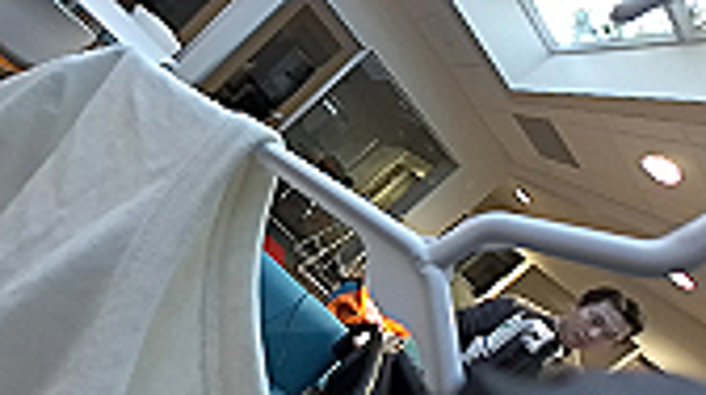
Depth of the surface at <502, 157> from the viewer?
Approx. 413.9 centimeters.
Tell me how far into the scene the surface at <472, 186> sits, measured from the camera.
Approx. 416.5 centimeters.
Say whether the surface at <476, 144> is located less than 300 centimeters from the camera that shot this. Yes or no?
No.
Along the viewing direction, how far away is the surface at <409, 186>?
Approx. 420.5 centimeters.
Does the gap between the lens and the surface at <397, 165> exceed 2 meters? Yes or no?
Yes.
